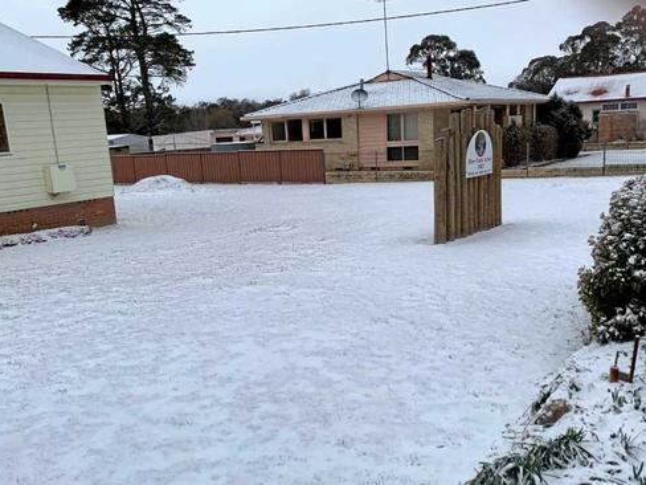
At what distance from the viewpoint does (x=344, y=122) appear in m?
25.0

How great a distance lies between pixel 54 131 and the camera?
13.3m

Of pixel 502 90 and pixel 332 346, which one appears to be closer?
pixel 332 346

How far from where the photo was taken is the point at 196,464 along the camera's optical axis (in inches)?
146

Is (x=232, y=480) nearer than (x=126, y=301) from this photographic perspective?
Yes

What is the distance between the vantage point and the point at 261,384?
477cm

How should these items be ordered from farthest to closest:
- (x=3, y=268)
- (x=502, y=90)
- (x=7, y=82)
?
(x=502, y=90)
(x=7, y=82)
(x=3, y=268)

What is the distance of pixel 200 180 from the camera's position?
25265 mm

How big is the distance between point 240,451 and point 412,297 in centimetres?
347

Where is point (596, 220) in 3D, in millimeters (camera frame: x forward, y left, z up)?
(11039, -4866, 389)

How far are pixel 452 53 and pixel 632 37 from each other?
55401 millimetres

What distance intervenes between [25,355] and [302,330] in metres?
2.55

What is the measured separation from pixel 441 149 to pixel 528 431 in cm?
639

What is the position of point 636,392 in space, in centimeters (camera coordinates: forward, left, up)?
(361, -182, -87)

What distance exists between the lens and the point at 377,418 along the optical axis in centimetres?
418

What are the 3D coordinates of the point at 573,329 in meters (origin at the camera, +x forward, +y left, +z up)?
(5.68, -2.30, -0.79)

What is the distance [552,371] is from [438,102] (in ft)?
62.6

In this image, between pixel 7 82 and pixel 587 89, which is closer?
pixel 7 82

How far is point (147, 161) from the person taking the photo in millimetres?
26000

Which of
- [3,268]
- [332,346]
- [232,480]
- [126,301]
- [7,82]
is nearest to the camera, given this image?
[232,480]

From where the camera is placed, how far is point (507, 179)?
64.6 ft

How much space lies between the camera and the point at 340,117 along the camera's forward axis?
2504 cm

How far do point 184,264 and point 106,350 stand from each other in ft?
12.5
